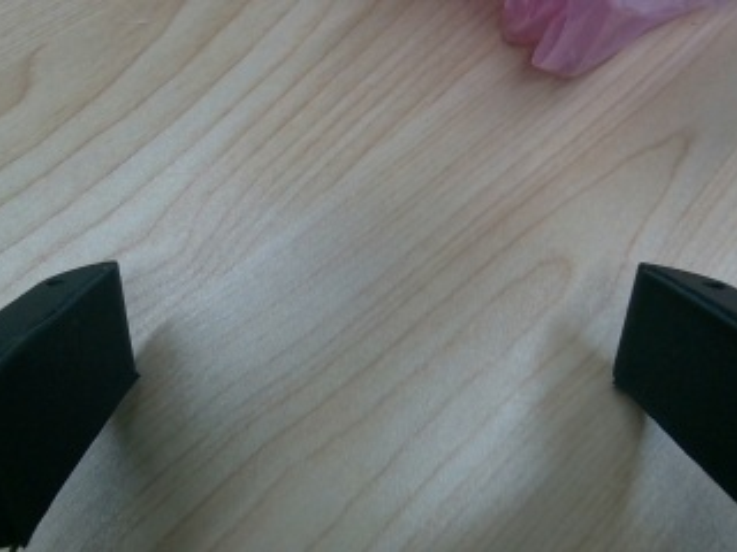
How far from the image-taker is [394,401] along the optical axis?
0.308 ft

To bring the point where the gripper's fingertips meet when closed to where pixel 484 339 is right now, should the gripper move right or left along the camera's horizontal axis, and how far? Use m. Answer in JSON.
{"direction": "right", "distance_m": 0.022}

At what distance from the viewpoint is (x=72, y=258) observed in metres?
0.10

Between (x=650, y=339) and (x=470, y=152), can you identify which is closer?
(x=650, y=339)

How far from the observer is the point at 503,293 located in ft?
0.34

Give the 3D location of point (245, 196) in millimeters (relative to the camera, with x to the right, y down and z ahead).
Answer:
(-28, -18, 110)

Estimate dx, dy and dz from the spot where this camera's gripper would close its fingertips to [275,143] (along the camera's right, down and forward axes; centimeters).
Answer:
(-2.3, -3.9, 0.2)

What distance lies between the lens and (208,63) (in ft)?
0.41

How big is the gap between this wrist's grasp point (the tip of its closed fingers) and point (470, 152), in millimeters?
43

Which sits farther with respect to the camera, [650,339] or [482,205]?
[482,205]

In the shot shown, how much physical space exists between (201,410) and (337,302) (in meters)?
0.03

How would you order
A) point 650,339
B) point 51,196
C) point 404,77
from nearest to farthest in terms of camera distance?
1. point 650,339
2. point 51,196
3. point 404,77

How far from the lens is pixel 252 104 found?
12.1cm

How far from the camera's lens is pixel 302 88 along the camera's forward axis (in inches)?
4.87

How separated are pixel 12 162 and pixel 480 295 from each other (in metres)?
0.11

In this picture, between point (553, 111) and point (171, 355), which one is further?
point (553, 111)

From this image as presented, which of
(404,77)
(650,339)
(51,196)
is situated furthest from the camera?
(404,77)

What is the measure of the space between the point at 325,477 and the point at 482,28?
0.12 m

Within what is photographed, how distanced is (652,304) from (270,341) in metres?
0.07

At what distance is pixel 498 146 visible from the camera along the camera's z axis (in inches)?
4.72

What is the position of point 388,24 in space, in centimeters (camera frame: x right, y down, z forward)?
(0.5, -6.8, 13.5)

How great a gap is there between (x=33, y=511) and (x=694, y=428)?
0.09 meters

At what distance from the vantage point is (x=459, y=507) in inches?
3.44

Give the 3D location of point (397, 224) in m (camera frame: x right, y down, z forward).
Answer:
(0.006, -0.011, 0.109)

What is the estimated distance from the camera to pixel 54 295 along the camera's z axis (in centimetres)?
6.7

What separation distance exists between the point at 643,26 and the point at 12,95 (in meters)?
0.16

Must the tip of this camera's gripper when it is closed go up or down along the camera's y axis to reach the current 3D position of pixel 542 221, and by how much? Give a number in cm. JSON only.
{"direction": "up", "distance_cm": 1.9}
